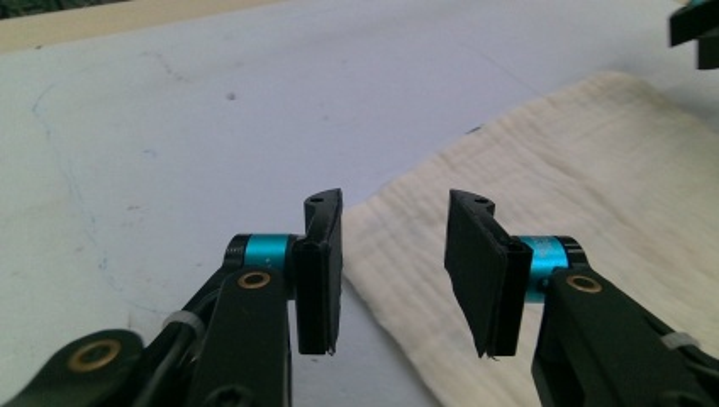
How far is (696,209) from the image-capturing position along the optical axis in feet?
0.720

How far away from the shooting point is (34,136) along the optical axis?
0.605ft

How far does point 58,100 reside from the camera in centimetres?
20.1

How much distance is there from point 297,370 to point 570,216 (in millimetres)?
164

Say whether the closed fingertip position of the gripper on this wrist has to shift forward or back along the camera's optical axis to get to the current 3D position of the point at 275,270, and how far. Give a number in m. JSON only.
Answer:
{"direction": "back", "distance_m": 0.041}

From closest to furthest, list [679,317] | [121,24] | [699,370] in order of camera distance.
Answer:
[699,370] < [679,317] < [121,24]

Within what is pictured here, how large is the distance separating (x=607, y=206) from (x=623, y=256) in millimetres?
34

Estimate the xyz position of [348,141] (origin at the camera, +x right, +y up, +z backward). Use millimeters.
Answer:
(-7, 36, -212)

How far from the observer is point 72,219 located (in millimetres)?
160

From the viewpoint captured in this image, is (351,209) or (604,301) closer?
(604,301)

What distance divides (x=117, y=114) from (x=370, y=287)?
0.167 m

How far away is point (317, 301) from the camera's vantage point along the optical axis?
3.01 inches

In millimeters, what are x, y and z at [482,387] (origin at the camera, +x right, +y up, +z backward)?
(48, -71, -142)

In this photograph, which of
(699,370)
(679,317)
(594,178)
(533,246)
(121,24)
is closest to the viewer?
(699,370)

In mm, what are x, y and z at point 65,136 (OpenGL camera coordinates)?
(-151, 34, -187)

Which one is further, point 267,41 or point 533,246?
point 267,41

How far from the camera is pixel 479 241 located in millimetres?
84

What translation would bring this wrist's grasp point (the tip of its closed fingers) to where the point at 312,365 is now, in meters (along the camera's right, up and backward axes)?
(-0.027, -0.054, -0.025)

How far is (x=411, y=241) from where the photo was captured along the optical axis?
178mm

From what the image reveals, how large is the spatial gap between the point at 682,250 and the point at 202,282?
24.5 cm

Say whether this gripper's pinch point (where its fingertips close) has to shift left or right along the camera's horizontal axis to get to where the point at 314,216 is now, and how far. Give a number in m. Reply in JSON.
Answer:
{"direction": "left", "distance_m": 0.020}

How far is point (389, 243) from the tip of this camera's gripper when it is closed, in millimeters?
63

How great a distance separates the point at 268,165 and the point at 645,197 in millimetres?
222

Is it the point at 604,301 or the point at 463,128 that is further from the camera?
the point at 463,128

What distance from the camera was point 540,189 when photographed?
0.211m

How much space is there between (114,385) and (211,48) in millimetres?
249

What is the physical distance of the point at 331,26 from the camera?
0.937 feet
